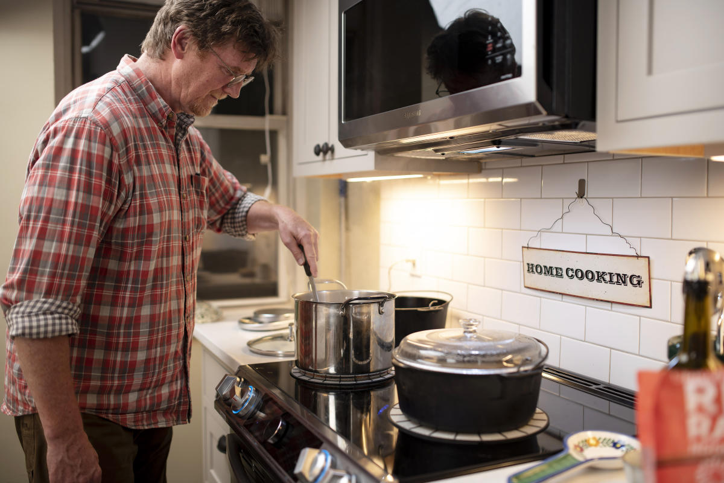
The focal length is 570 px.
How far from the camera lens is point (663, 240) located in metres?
1.26

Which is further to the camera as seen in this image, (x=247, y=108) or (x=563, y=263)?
(x=247, y=108)

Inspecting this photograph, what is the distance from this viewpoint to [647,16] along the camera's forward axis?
3.03 feet

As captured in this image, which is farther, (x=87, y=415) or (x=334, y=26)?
(x=334, y=26)

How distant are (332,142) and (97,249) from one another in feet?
2.98

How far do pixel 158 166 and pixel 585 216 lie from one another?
41.0 inches

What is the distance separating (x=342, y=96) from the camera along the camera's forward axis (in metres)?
1.66

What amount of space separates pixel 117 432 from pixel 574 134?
1.18 metres

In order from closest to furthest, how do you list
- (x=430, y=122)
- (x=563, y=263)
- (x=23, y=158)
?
(x=430, y=122) < (x=563, y=263) < (x=23, y=158)

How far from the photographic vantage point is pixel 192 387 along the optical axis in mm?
2609

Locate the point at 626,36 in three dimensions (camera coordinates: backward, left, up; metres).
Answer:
(-0.97, -0.45, 0.35)

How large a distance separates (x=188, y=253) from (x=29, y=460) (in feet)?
1.89

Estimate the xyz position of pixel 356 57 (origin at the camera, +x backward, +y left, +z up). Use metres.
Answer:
(-1.62, 0.01, 0.52)

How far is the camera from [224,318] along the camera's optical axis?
2.56 metres

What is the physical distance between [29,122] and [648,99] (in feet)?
7.33

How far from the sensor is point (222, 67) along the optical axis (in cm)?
137

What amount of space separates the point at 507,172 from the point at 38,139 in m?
1.21

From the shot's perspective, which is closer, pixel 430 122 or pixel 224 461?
pixel 430 122

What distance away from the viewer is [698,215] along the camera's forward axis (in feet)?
3.90

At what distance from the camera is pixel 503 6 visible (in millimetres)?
1065

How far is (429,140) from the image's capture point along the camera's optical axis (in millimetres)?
1435

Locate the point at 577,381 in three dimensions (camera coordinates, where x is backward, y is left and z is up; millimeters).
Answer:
(-1419, -534, -348)

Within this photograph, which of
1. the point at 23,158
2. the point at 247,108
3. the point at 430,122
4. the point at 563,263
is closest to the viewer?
the point at 430,122
